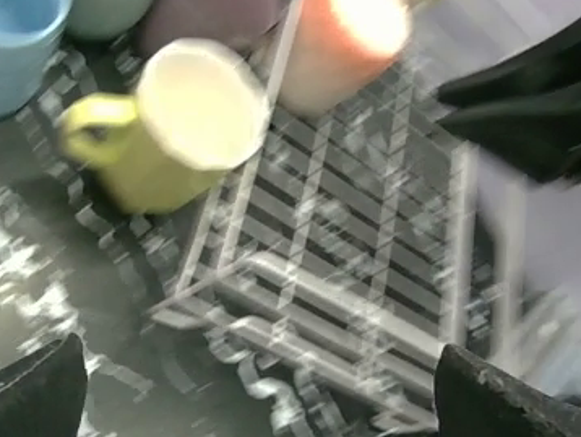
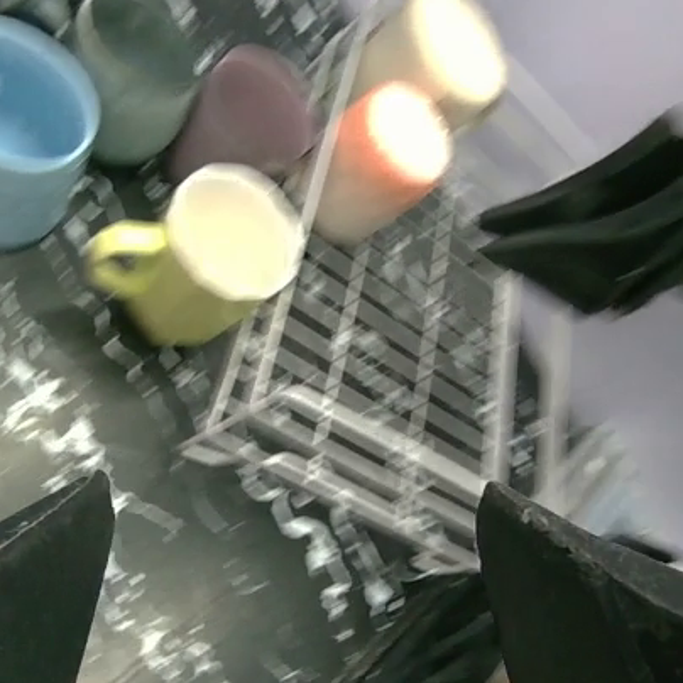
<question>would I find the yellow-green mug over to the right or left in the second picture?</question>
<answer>Left</answer>
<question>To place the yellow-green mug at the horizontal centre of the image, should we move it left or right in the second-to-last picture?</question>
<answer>Right</answer>
